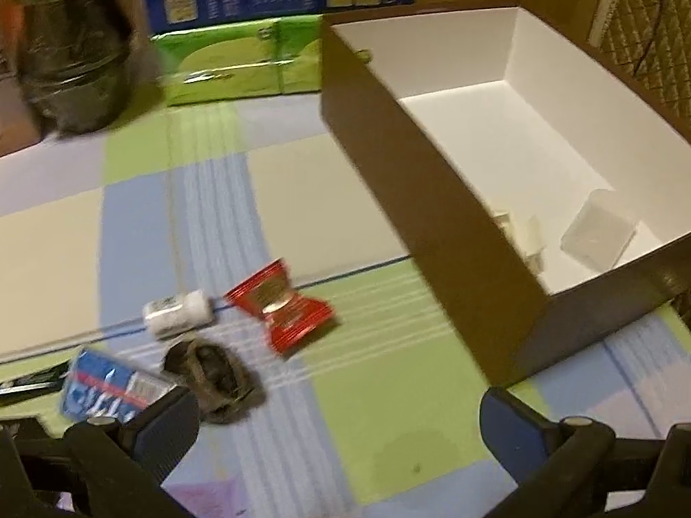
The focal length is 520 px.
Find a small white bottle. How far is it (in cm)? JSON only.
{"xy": [179, 313], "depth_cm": 35.9}
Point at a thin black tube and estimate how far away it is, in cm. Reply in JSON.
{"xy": [24, 385], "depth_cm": 32.5}
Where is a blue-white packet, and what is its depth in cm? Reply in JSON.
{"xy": [110, 393], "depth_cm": 29.9}
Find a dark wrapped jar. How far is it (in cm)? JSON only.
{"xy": [72, 31], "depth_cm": 41.9}
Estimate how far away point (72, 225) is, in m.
0.43
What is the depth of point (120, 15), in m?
0.46
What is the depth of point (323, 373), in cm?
35.4
